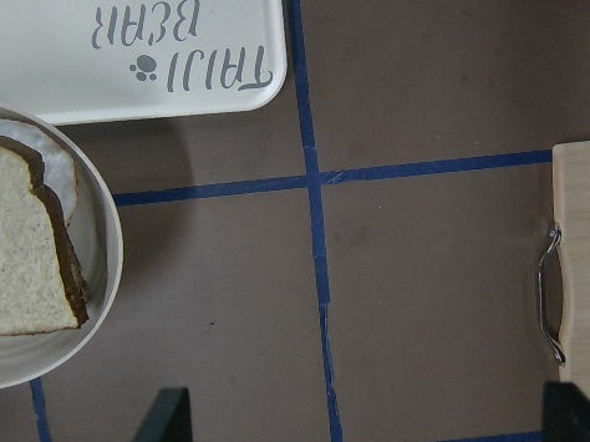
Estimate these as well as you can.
(1) Are my fingertips within 100 mm of the bread located at <0, 273>?
Solution: No.
